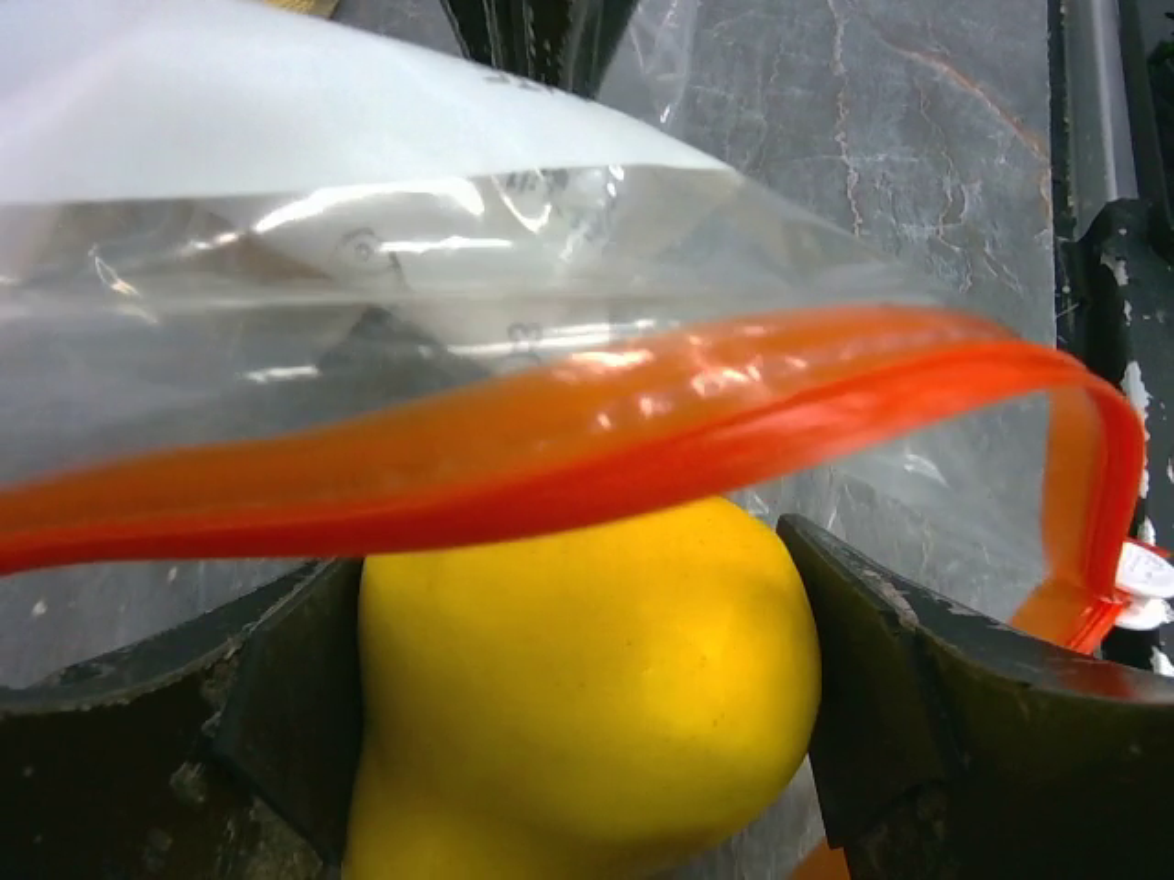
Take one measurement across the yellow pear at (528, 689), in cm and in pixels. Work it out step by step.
Real size ≈ 6.4 cm
Opposite edges: (365, 689), (817, 689)
Apparent size = 817 − 365 = 452 px
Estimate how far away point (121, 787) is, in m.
0.061
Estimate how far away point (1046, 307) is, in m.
0.223
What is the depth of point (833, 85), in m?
0.273
